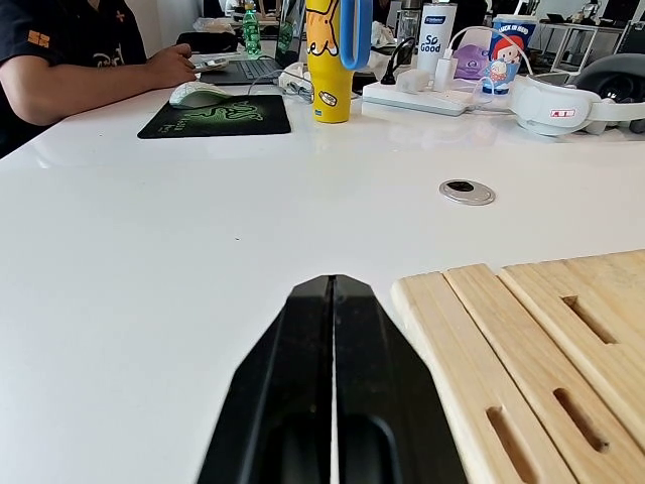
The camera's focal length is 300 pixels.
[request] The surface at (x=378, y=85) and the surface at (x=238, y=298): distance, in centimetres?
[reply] 64.3
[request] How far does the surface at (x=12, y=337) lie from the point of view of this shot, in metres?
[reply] 0.187
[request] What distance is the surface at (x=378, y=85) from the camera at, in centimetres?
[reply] 67.2
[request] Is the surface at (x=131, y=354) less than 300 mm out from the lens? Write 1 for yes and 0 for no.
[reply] 1
